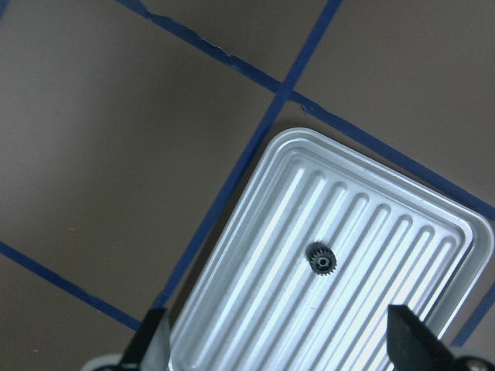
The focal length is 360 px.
forward gap from the gripper tips along the approach axis to the black gear: 13.3 cm
side offset from the fingertips to the black gear: 4.7 cm right
